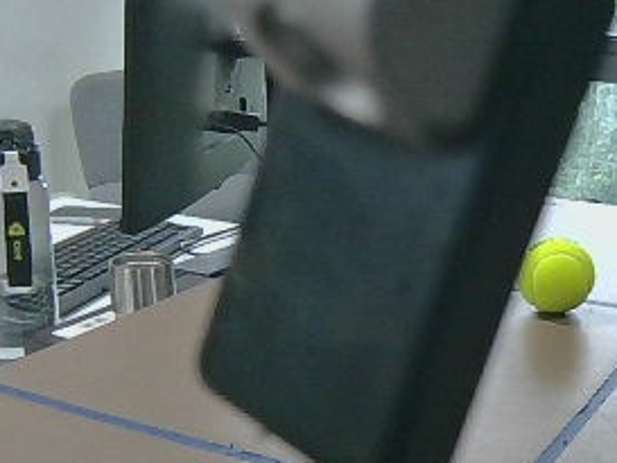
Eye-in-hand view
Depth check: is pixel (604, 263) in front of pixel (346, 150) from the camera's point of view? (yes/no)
No
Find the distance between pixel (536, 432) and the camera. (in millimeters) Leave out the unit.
665
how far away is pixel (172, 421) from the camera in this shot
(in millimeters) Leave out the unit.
695
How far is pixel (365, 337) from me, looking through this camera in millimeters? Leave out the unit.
114
